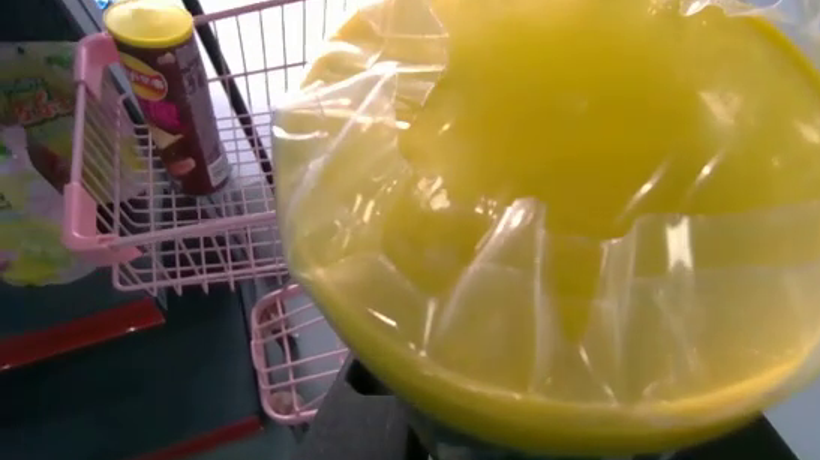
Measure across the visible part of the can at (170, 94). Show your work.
Actual span ≈ 6.8 cm
Edge pixels: (141, 107), (206, 80)
Apparent span = √((206 - 141)² + (107 - 80)²) = 70 px
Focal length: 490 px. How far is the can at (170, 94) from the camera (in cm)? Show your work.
Distance = focal length · actual span / apparent span = 490 · 6.8 / 70 = 47.6 cm
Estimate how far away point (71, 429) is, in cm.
92.2
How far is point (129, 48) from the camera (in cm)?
44.1
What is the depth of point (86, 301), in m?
0.623
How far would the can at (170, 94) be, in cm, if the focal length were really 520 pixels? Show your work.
Distance = focal length · actual span / apparent span = 520 · 6.8 / 70 = 50.5 cm
